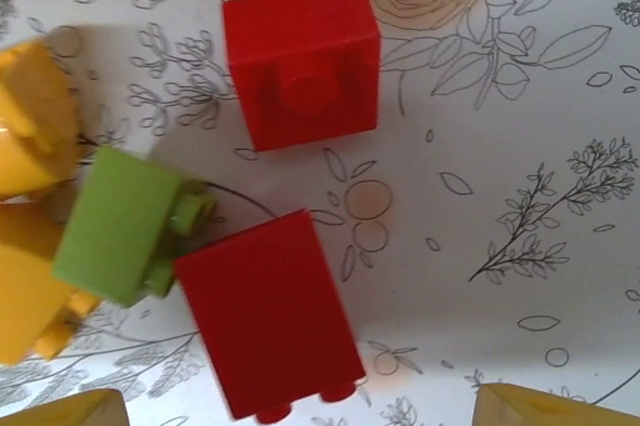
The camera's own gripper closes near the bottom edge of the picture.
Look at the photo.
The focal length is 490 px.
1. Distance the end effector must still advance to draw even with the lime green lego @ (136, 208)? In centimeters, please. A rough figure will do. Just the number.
3
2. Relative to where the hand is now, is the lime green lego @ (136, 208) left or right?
left
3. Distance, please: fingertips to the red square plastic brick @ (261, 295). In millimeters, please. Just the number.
25
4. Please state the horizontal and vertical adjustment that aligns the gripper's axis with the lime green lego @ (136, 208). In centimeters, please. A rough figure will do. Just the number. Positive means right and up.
-3, 3
